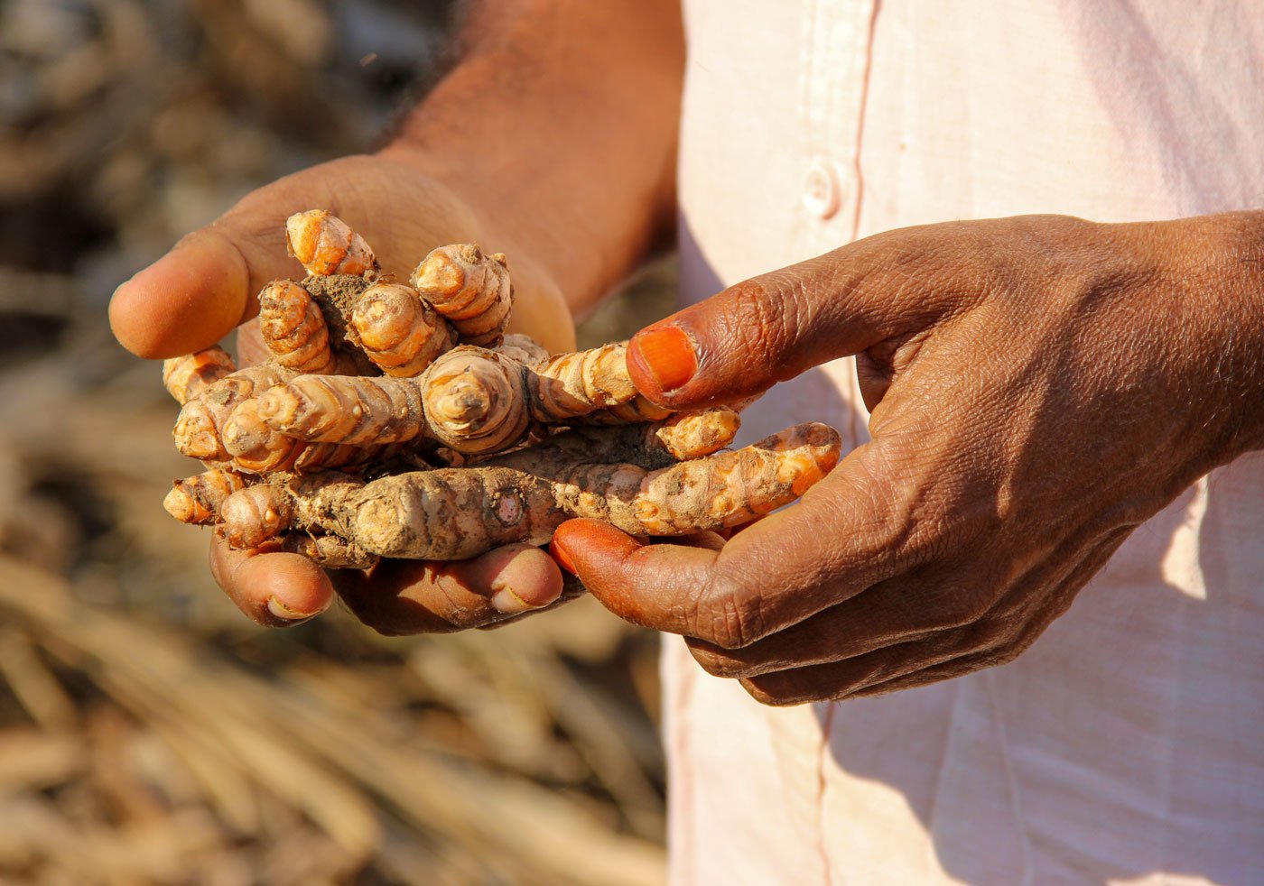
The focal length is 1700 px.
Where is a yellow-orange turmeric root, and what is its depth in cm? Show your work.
Position in the image: (539, 500)
Opposite edges: (230, 535), (837, 459)
Span in pixels = sqrt((837 - 230)^2 + (535 - 459)^2) = 612 px
Actual span: about 12.5 cm
Distance = focal length * actual span / span in pixels = 1700 * 12.5 / 612 = 34.7 cm
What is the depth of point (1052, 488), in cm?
31.5
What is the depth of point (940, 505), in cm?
30.9
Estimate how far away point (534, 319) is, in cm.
42.4
